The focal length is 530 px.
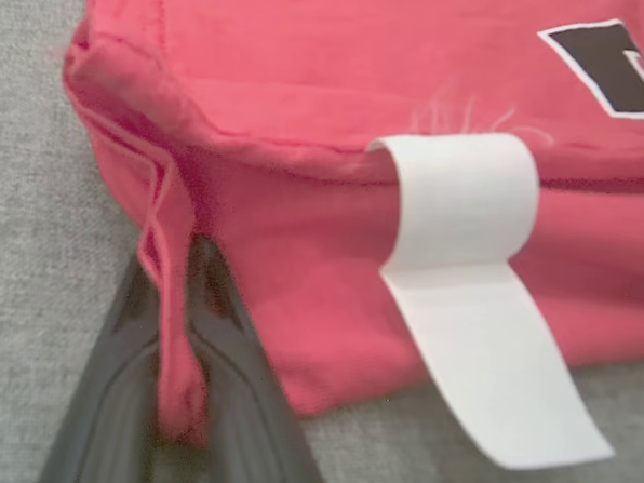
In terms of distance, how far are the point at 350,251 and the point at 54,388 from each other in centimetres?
5.6

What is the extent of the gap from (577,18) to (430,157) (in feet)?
0.453

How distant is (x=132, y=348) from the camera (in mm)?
72

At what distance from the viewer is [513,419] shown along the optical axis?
0.093 meters

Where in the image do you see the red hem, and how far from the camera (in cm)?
(176, 316), 7.7 cm

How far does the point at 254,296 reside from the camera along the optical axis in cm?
9.5

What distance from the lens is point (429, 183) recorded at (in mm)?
96

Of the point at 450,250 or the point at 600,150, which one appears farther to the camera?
the point at 600,150

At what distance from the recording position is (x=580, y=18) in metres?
0.202

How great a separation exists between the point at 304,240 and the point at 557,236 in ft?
0.154

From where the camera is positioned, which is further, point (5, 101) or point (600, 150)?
point (600, 150)

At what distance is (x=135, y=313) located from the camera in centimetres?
7.7

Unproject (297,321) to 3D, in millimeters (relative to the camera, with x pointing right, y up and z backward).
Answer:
(-4, -14, -95)

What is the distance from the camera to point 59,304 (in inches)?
3.20

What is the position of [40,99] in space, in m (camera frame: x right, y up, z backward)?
(-0.060, 0.031, -0.103)

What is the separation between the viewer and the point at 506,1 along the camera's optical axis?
19.8 centimetres

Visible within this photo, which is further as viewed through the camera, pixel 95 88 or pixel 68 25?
pixel 68 25

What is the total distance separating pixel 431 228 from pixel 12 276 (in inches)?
2.84
